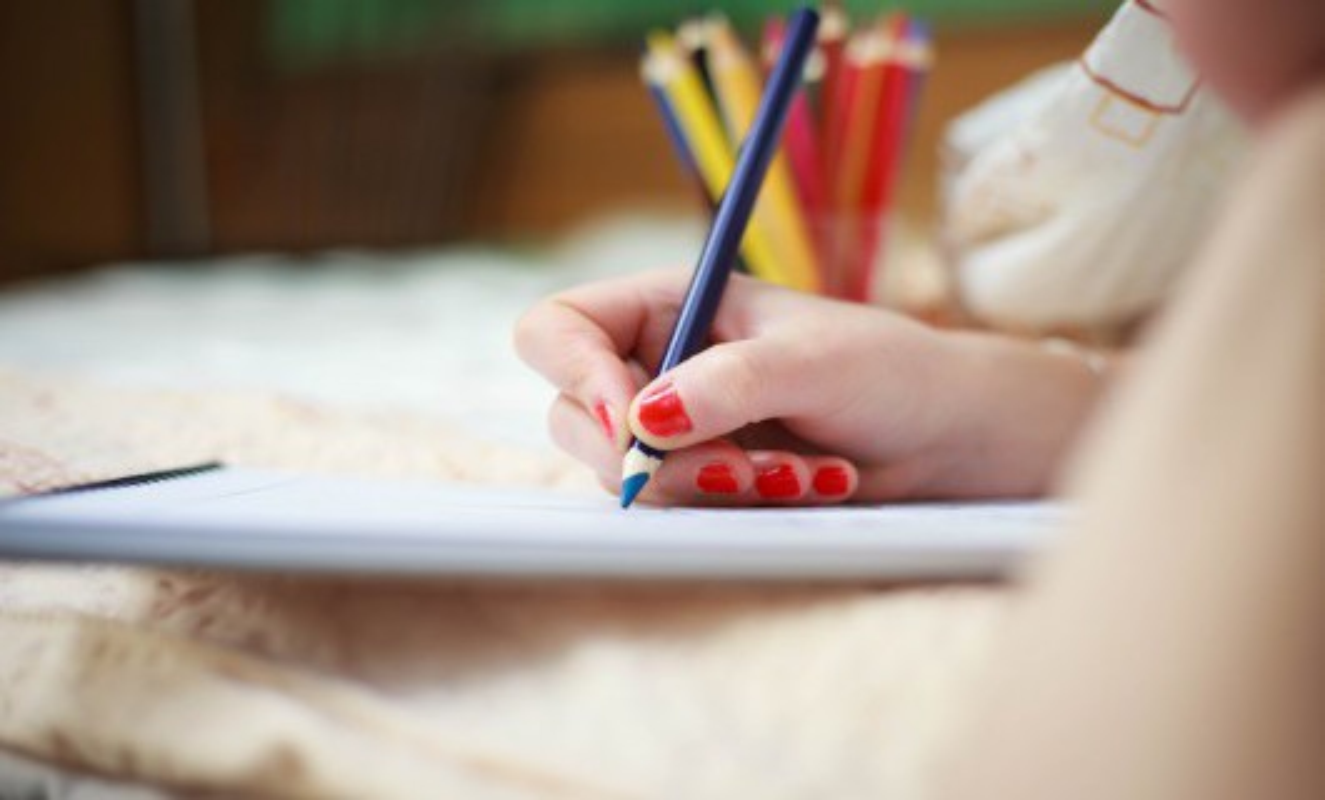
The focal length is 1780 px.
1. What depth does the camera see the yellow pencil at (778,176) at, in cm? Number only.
73.9
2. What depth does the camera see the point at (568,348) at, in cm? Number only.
52.0
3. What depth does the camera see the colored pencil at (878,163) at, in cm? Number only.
80.4
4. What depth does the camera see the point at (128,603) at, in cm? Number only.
44.7
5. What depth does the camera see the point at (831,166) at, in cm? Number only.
81.4
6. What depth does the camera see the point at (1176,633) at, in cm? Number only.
33.2
